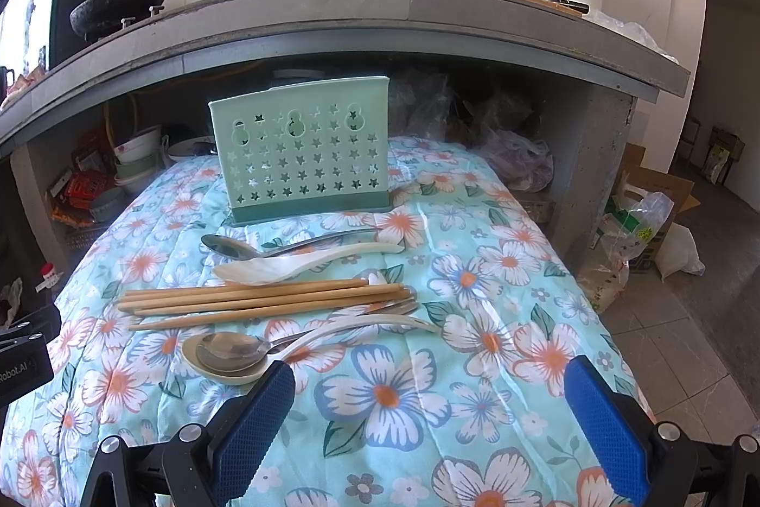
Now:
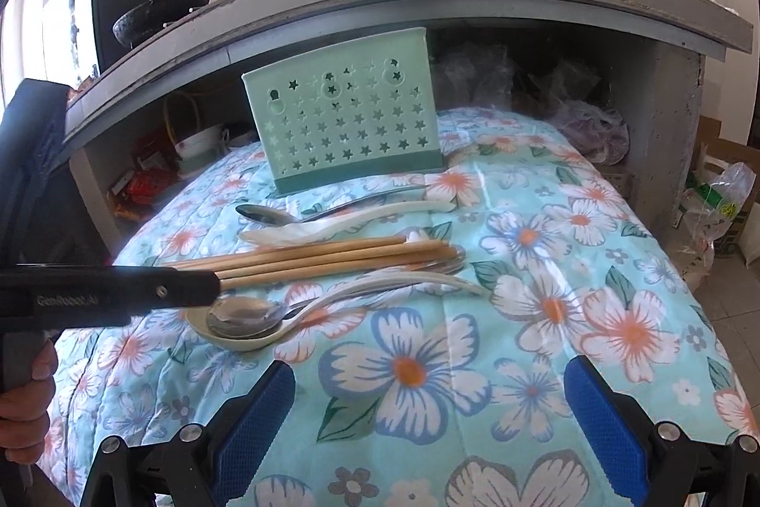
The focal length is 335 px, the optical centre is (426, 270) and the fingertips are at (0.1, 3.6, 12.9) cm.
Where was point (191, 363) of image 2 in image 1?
[189, 397]
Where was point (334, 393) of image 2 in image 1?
[331, 418]
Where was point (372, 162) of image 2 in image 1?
[326, 199]
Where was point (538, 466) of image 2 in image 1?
[493, 459]
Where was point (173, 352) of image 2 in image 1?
[165, 386]
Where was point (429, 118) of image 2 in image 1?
[382, 162]
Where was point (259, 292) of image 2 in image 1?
[237, 327]
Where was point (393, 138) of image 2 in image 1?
[347, 178]
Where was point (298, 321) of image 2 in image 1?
[285, 356]
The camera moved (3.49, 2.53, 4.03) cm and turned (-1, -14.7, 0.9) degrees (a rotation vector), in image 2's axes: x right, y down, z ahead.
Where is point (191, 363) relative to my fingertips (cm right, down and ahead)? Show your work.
In image 1: (189, 397)
Lens distortion: large, but it mostly cancels out here
Corrected for the turn = (189, 397) rotated by (1, 14.7, -0.9) degrees = (303, 377)
Parallax in x = 303 - 191 = 112 px
Pixels from centre = 303 - 426 = -123 px
Depth = (focal length × move right - pixels from centre × move ahead) / parallax = (335 × 3.49 - (-123) × 4.03) / 112 = (1169.15 - (-495.69)) / 112 = 1664.84 / 112 = 14.9 cm
Right of the camera ≈ -13.3 cm
Down from the camera ≈ 5.2 cm
Offset = (right, down, depth) - fingertips = (-13.3, 5.2, 14.9) - (0.1, 3.6, 12.9) = (-13.4, 1.6, 2.0) cm
Between the fingers? no
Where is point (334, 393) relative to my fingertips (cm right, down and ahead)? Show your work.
In image 1: (331, 418)
Lens distortion: large, but it mostly cancels out here
Corrected for the turn = (331, 418) rotated by (1, 14.7, -0.9) degrees = (422, 407)
Parallax in x = 422 - 334 = 88 px
Pixels from centre = 422 - 426 = -4 px
Depth = (focal length × move right - pixels from centre × move ahead) / parallax = (335 × 3.49 - (-4) × 4.03) / 88 = (1169.15 - (-16.12)) / 88 = 1185.27 / 88 = 13.5 cm
Right of the camera ≈ -4.0 cm
Down from the camera ≈ 5.4 cm
Offset = (right, down, depth) - fingertips = (-4.0, 5.4, 13.5) - (0.1, 3.6, 12.9) = (-4.1, 1.8, 0.6) cm
Between the fingers? no
